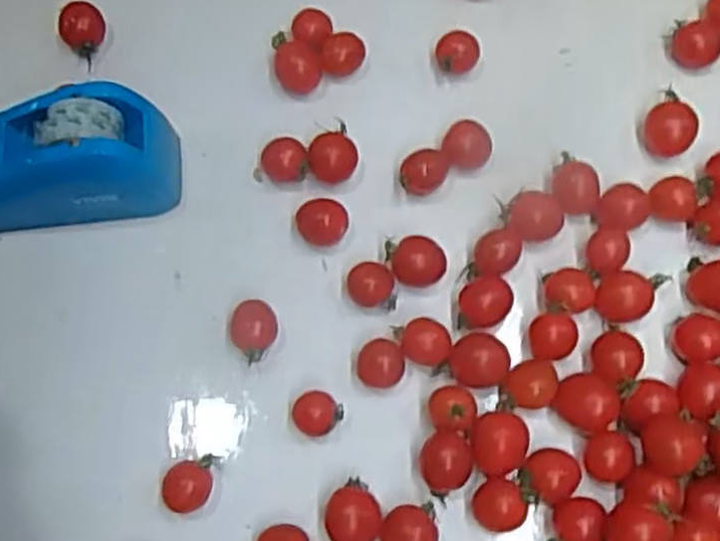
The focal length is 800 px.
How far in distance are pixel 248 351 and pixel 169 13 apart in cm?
25.5

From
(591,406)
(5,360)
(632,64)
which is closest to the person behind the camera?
(591,406)

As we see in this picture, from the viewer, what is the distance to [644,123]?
503 mm

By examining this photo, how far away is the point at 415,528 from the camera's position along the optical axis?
41.4 centimetres

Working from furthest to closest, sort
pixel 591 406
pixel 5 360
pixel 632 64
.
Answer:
pixel 632 64 → pixel 5 360 → pixel 591 406

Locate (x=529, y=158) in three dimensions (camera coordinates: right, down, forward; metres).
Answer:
(0.105, -0.069, 0.498)

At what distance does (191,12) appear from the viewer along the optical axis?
0.549 metres

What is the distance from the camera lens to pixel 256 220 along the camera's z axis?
0.496 meters

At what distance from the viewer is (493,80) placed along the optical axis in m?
0.521

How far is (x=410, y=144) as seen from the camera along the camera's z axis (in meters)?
0.502

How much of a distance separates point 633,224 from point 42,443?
362mm

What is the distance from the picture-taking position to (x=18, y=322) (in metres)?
0.475

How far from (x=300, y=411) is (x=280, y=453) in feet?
0.097

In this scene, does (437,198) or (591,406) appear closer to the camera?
(591,406)

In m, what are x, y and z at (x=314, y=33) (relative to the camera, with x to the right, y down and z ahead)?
(-0.029, -0.152, 0.514)

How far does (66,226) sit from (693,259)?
38.0cm

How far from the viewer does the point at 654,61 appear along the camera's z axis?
1.709 ft

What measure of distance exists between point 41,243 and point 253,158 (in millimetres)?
141

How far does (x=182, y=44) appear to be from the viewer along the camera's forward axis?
54.0cm

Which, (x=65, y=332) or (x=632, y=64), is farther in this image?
(x=632, y=64)

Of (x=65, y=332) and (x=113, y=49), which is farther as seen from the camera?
(x=113, y=49)

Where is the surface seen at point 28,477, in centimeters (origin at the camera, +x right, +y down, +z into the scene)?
(-18.6, 11.6, 44.5)

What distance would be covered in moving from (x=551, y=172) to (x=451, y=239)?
74mm
